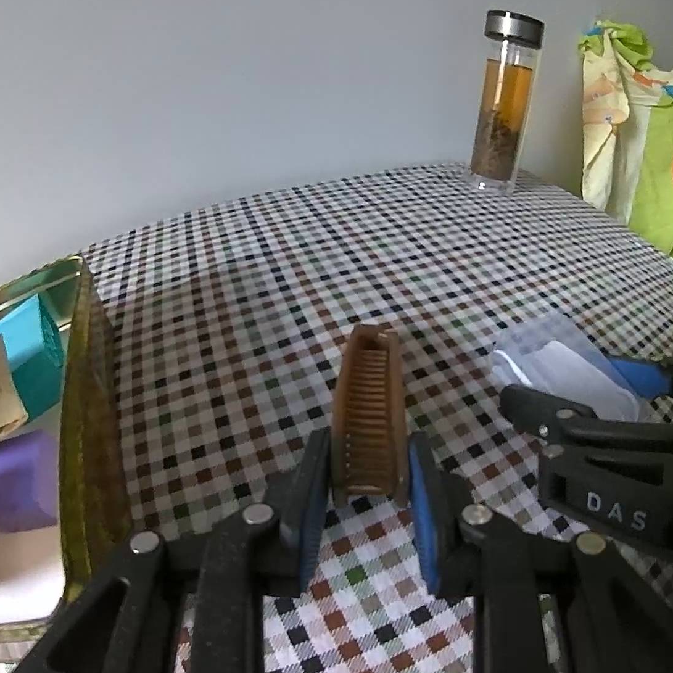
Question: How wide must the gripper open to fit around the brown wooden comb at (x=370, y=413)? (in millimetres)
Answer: 24 millimetres

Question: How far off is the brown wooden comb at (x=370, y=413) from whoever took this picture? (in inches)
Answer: 4.9 inches

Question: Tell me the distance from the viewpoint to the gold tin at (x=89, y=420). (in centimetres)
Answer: 11.0 centimetres

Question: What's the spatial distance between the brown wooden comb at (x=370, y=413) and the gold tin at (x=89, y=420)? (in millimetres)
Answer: 105 millimetres

